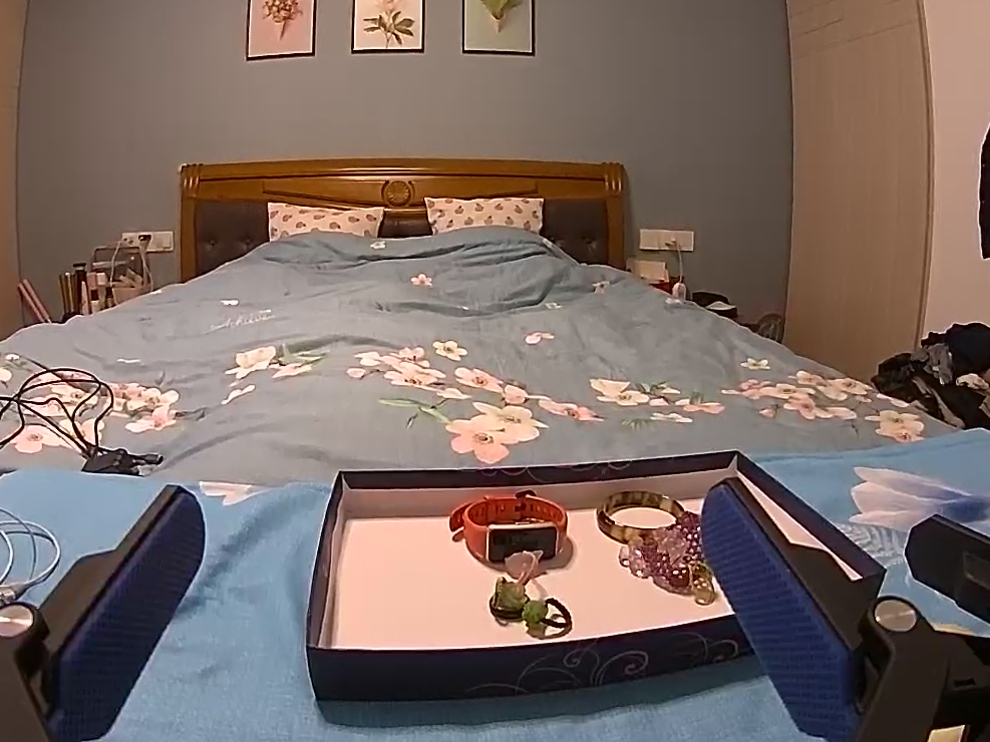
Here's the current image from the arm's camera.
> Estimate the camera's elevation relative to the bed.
Roughly 8.1 in.
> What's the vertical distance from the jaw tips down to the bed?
Roughly 5.9 in.
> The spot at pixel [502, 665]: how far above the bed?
Roughly 0.9 in.
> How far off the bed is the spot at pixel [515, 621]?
Roughly 0.0 in.
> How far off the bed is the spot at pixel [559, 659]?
Roughly 0.9 in.
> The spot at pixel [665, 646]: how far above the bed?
Roughly 0.9 in.
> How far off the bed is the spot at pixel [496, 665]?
Roughly 0.9 in.
